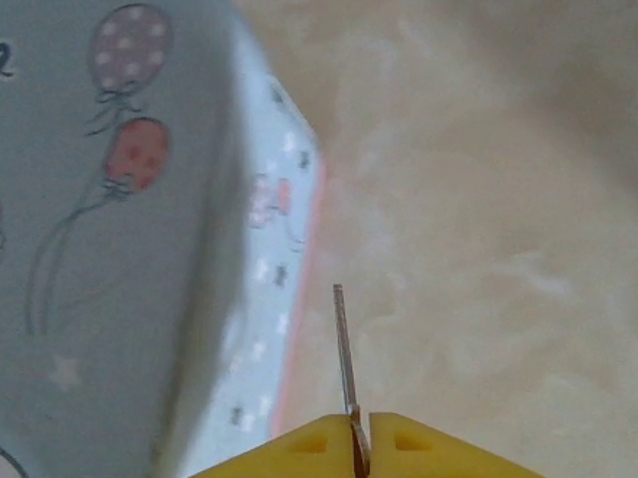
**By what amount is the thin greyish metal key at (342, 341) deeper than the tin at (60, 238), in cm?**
My estimate is 6.0 cm.

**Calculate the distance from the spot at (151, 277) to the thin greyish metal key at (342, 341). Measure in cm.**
Close to 7.6 cm.

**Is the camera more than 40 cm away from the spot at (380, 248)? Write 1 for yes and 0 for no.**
0

